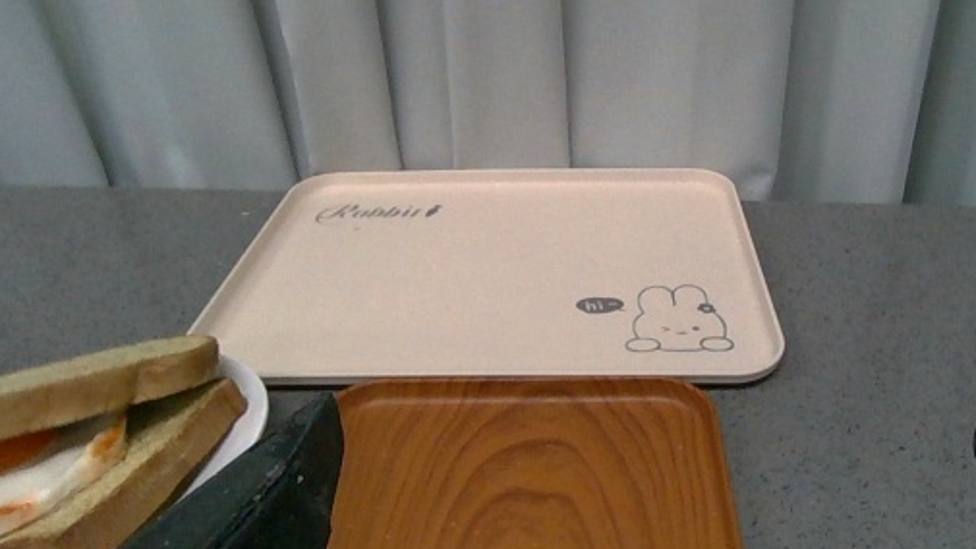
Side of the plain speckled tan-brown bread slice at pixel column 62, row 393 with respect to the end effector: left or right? left
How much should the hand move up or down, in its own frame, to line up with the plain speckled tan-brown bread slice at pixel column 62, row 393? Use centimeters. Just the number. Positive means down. 16.1
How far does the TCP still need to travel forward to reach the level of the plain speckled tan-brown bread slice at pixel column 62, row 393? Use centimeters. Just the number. 18.5
